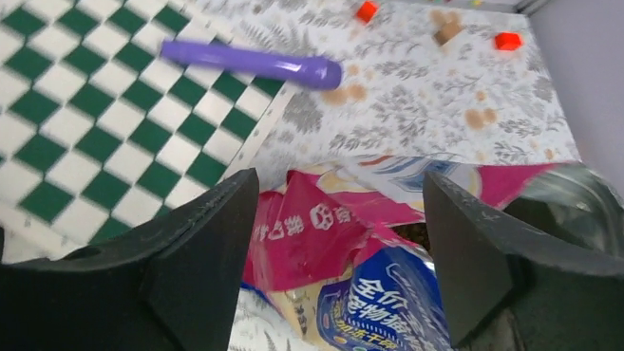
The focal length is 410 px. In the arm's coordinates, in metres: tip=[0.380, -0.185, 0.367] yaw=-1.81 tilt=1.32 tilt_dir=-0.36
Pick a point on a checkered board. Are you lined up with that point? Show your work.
Checkered board: at (92, 133)
Going straight down, the gripper lands at: (202, 264)
Error right in the image ~ -0.135 m
Error up in the image ~ 0.131 m
Image right, in the arm's axes = (cos(yaw), sin(yaw)) = (cos(-1.81), sin(-1.81)) = (-0.237, -0.972)
Image up, in the arm's axes = (-sin(yaw), cos(yaw)) = (0.972, -0.237)
Move = error right * image right + error up * image up = -0.135 * (-0.237, -0.972) + 0.131 * (0.972, -0.237) = (0.159, 0.100) m
Goal = tip + move = (0.380, -0.185) + (0.159, 0.100) = (0.539, -0.085) m
Length of the move = sqrt(0.159**2 + 0.100**2) = 0.188 m
Lined up (within 0.02 m)? 0.188 >= 0.02, so no
